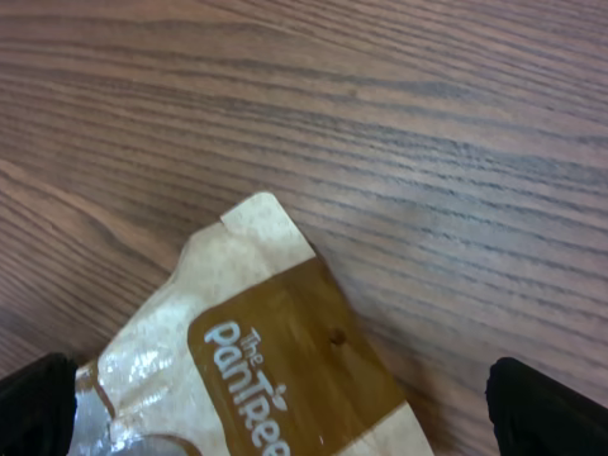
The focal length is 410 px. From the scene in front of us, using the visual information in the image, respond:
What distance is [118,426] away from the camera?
6.41 inches

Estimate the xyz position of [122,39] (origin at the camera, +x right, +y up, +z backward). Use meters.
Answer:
(-0.100, 0.104, -0.221)

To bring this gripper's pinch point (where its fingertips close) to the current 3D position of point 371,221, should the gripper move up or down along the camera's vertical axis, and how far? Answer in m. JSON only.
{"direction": "up", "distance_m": 0.038}

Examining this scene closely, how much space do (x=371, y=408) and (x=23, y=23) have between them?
27.9 cm

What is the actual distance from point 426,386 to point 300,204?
9.8cm

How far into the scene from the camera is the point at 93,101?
221mm

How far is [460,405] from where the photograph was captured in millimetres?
176

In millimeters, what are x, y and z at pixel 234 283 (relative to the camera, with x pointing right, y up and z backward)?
(-29, -23, -170)

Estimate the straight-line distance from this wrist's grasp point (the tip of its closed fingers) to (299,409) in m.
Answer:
0.060

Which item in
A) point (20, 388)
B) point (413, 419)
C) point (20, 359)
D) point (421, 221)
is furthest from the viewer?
point (20, 359)

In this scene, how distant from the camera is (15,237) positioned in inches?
8.74

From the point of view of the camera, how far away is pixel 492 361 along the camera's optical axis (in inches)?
6.89

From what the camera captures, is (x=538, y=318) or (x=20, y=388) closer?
(x=20, y=388)

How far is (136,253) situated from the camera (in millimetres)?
208

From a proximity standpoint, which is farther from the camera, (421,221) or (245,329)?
(421,221)

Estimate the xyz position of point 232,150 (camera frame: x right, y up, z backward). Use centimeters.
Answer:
(-3.6, 3.9, -20.4)

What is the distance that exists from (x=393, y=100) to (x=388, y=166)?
0.103ft

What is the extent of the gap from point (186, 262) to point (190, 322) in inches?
1.13

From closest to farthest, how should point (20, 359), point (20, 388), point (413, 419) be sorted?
point (20, 388), point (413, 419), point (20, 359)

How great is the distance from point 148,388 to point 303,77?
0.156m

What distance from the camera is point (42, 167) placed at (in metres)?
0.223

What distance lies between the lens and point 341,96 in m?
0.197

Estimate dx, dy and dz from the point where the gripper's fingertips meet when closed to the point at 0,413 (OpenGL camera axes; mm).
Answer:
(-49, 2, 26)

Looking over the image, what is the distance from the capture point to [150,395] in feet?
0.535

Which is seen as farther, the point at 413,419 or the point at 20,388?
the point at 413,419

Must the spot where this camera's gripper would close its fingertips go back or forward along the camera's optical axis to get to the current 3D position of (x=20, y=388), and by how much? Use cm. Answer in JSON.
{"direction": "back", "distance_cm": 2.1}

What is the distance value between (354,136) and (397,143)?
2.0 cm
